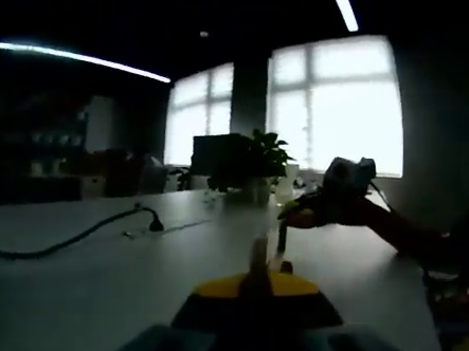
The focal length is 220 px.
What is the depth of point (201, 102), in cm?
372.8
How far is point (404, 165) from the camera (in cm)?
207.9
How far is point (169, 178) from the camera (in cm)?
322.3
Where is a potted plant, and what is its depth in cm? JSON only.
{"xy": [254, 162], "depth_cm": 109.7}
